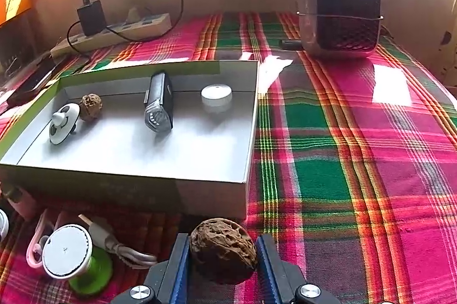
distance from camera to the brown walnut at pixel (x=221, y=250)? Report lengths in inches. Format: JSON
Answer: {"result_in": 3.9}
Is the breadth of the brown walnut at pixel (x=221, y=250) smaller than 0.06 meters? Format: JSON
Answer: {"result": true}
